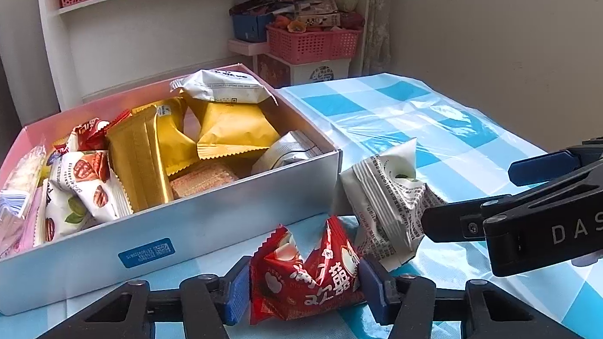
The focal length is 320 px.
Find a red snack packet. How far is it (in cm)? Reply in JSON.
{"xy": [289, 288], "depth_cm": 12.9}
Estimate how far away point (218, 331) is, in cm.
6.9
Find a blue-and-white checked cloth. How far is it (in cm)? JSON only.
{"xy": [466, 154], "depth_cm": 28.9}
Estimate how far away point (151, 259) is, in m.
0.163
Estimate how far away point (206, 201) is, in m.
0.161
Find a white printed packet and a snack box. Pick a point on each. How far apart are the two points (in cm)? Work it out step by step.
White printed packet: pixel (385, 191), depth: about 16.9 cm
Snack box: pixel (145, 241), depth: about 15.4 cm
Difference in the image plane: about 13.0 cm
Depth difference = 16.9 - 15.4 = 1.5 cm
Straight-line distance = sqrt(difference in the image plane^2 + depth difference^2) = sqrt(13.0^2 + 1.5^2) = 13.1 cm
